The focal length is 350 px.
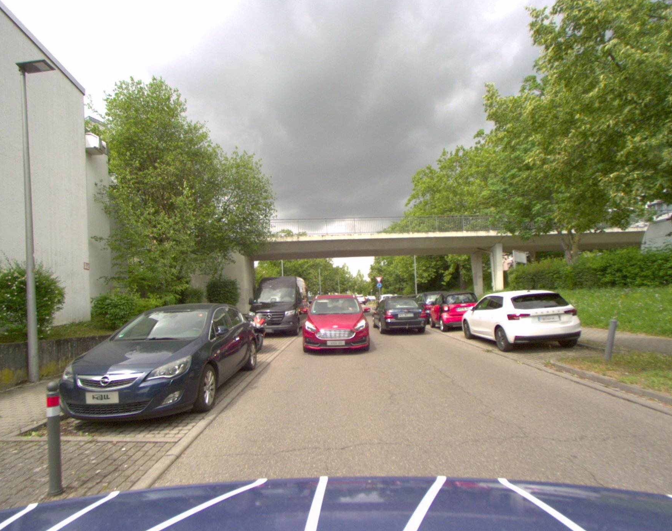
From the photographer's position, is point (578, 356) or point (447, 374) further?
point (578, 356)

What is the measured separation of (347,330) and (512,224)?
48.4 ft

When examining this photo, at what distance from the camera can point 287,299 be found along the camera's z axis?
612 inches

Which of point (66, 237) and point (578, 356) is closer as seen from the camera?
point (578, 356)

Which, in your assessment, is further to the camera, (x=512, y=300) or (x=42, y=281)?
(x=512, y=300)

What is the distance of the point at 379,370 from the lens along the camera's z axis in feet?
24.7

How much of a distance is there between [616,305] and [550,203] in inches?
239

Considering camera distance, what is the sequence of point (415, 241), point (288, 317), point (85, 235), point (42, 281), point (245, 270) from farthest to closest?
point (415, 241)
point (245, 270)
point (288, 317)
point (85, 235)
point (42, 281)

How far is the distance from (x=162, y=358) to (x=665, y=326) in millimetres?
11492

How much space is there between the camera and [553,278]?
1730 cm

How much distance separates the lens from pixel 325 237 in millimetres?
24441

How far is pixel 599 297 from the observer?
13.4 meters

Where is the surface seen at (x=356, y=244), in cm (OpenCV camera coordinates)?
(141, -144, 2532)

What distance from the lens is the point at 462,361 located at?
27.7 feet

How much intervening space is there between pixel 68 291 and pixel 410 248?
21186mm

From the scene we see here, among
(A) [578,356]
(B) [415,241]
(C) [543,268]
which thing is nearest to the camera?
(A) [578,356]

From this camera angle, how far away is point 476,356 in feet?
29.5

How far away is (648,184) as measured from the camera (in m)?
4.57

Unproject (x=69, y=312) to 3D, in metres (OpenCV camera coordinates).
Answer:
(-7.62, 1.34, 9.60)

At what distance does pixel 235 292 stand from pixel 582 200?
1845 cm

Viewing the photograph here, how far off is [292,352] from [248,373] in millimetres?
3692

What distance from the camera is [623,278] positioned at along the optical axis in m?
13.7

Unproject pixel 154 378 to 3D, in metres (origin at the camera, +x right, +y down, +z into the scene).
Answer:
(-2.14, 1.33, 3.91)
